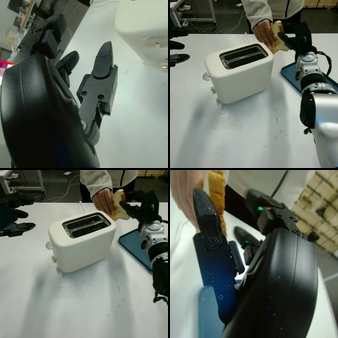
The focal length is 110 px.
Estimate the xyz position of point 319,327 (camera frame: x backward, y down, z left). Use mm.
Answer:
(-379, 248, -222)

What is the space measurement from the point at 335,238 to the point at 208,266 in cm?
368.8

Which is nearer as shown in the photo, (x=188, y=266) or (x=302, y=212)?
(x=188, y=266)

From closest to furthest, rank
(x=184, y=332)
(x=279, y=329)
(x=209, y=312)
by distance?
1. (x=279, y=329)
2. (x=184, y=332)
3. (x=209, y=312)

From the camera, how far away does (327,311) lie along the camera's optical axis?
1.486 ft

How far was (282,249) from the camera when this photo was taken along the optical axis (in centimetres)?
7.4

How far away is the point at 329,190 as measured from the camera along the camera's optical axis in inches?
98.17

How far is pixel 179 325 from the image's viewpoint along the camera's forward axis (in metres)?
0.172

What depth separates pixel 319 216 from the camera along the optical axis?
2.757 meters

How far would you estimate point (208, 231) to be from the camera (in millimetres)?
71

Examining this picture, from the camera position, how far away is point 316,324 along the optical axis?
1.242 ft

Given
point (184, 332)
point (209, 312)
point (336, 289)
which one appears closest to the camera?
point (184, 332)

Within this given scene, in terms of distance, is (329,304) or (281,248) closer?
(281,248)

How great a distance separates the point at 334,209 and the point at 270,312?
10.975ft

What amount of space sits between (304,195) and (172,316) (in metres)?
3.126

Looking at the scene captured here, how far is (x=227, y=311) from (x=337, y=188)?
3.393 meters

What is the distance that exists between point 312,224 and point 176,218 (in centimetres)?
321.7

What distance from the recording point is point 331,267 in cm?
281.9

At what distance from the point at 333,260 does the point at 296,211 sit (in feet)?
5.727

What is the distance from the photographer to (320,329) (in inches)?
14.78

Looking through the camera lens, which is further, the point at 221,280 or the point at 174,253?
the point at 174,253

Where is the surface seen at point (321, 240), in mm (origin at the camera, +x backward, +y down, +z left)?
(-3112, -385, -1863)

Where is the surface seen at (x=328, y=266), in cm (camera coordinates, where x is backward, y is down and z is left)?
(-275.0, 30.8, -180.3)
